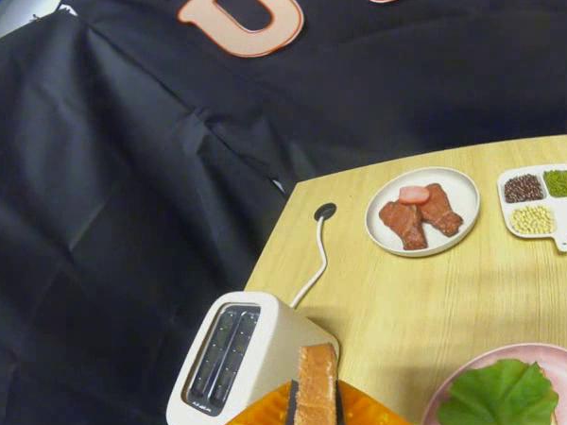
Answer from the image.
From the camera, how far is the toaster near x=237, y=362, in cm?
approx. 27.6 cm
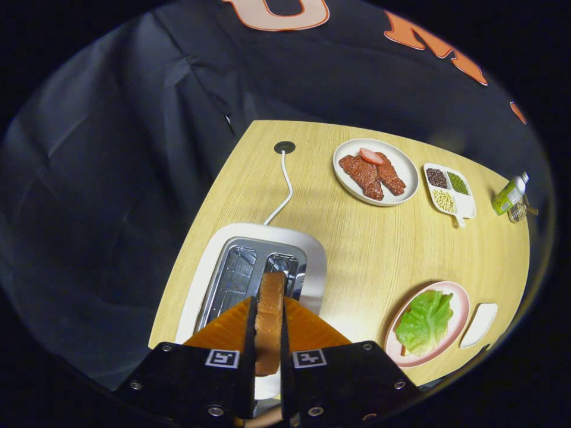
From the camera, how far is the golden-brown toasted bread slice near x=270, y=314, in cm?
approx. 10.4 cm
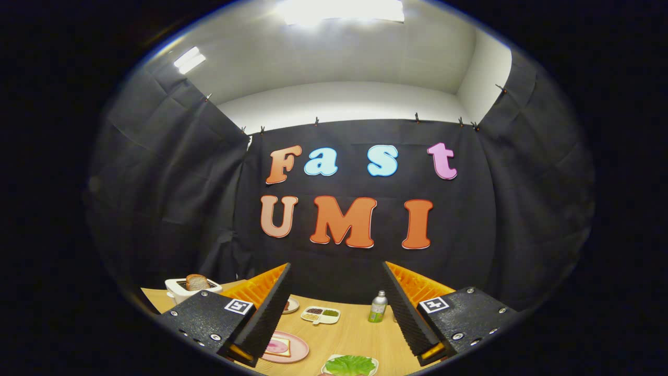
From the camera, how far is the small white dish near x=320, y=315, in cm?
approx. 56.6 cm
